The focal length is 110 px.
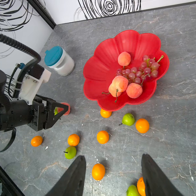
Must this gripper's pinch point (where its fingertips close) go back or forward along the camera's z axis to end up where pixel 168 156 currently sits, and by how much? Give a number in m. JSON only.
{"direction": "forward", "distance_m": 0.128}

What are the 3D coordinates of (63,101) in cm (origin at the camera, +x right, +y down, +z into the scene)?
(-13.0, 1.1, 44.5)

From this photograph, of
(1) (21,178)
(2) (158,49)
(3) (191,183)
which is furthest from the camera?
(1) (21,178)

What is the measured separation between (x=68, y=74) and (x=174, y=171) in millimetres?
460

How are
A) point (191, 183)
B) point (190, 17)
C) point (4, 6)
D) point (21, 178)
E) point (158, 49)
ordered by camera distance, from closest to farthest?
point (191, 183) < point (158, 49) < point (190, 17) < point (21, 178) < point (4, 6)

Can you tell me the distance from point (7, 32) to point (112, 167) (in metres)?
0.77

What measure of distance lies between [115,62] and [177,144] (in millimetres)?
293

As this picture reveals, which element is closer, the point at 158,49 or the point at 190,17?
the point at 158,49

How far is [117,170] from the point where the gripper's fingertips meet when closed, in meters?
0.21

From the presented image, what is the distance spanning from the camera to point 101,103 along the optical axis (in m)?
0.30

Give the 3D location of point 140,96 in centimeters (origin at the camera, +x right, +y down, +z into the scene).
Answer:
(11.0, -0.2, 26.9)

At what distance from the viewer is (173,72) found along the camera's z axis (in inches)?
10.90

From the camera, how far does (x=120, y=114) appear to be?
310mm

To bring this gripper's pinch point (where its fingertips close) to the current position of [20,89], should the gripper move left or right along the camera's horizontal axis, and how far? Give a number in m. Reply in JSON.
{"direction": "left", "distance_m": 0.185}

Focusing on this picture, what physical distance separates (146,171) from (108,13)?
2.098ft

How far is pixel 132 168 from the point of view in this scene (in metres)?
0.25

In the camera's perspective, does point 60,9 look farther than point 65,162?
Yes

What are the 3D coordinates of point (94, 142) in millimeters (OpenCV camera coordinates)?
(-7, 120, 319)

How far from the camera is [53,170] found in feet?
1.16

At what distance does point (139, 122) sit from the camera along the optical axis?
251 mm

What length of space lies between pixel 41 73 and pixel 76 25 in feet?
1.48

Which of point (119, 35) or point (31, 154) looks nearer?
point (119, 35)

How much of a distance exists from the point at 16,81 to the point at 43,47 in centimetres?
50.9

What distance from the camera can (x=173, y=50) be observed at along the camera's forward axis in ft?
0.98

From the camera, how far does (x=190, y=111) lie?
22.7cm

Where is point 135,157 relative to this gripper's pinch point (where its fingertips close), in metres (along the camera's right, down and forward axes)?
(0.079, 0.083, 0.159)

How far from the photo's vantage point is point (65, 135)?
1.245 feet
